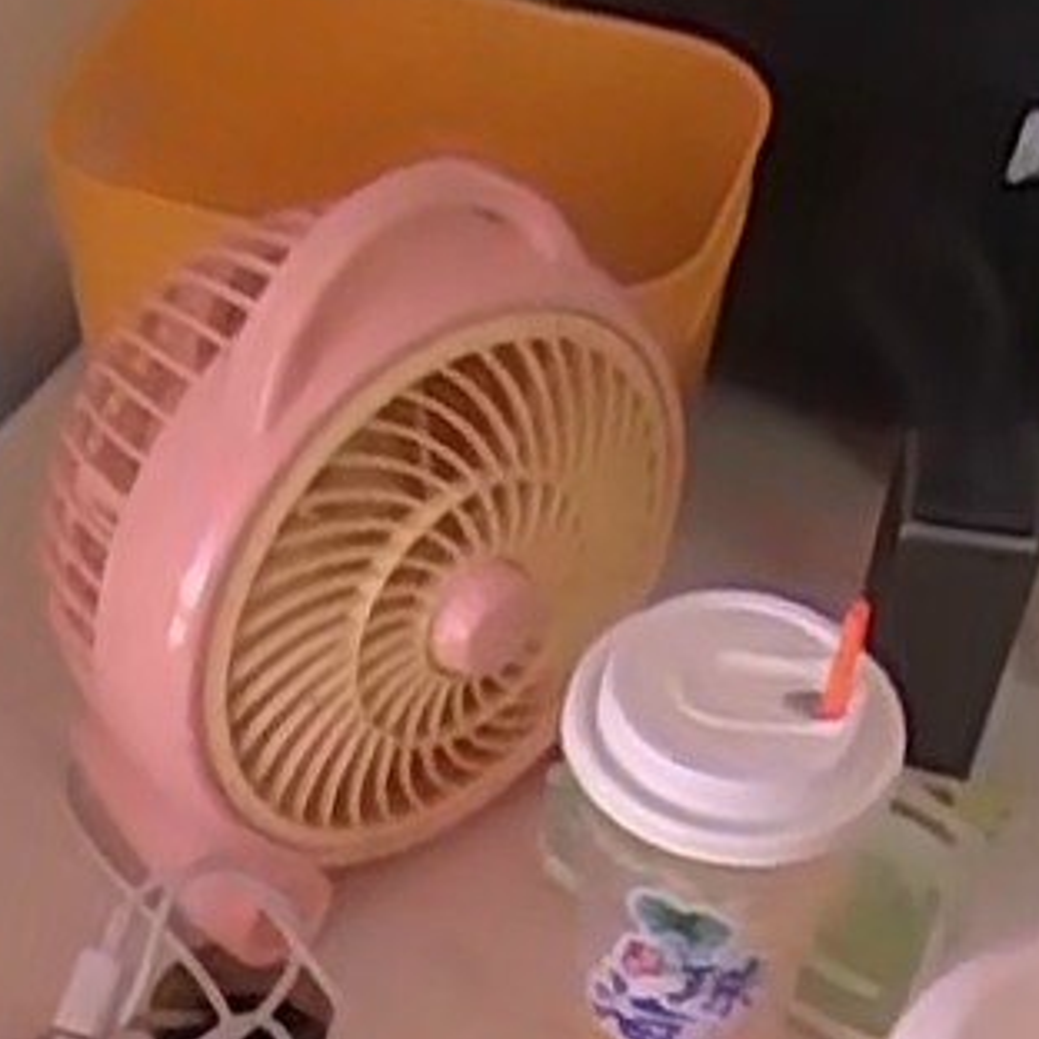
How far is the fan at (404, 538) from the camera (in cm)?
75.3
